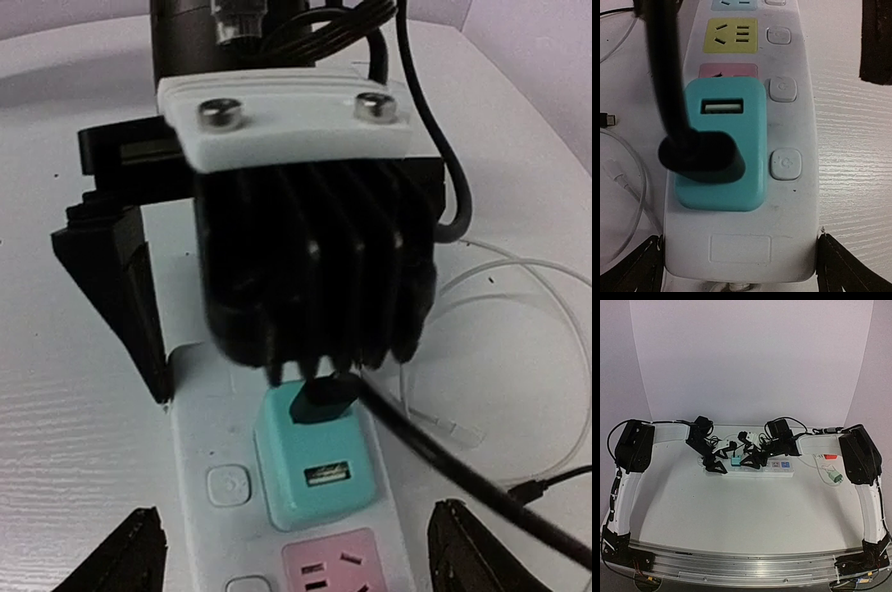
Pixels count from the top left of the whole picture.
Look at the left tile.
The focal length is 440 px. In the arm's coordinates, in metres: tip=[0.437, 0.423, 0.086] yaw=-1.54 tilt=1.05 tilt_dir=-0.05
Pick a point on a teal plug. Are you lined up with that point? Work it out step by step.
Teal plug: at (320, 468)
Spot straight below the gripper: (277, 543)
Offset right in the image ≈ 0.008 m
Offset up in the image ≈ 0.018 m
Image right, in the arm's axes = (cos(yaw), sin(yaw)) = (cos(-1.54), sin(-1.54)) = (0.031, -1.000)
Image up, in the arm's axes = (-sin(yaw), cos(yaw)) = (1.000, 0.031)
Move = offset right × image right + offset up × image up = 0.008 × (0.031, -1.000) + 0.018 × (1.000, 0.031) = (0.018, -0.007) m
Target = tip + move = (0.437, 0.423) + (0.018, -0.007) = (0.455, 0.416) m
Distance to move = √(0.018² + (-0.007)²) = 0.019 m
Lined up (within 0.02 m)? 0.019 < 0.02, so yes
